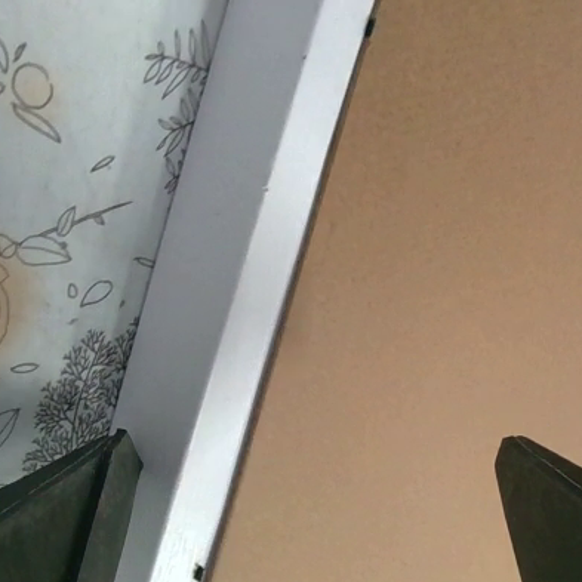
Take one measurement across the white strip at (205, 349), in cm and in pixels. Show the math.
Real size ≈ 3.0 cm
Endpoints: (140, 330), (263, 366)
Apparent size = √((263 - 140)² + (366 - 330)²) = 128 px
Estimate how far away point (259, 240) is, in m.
0.133
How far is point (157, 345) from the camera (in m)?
0.147
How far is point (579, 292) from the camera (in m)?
0.245
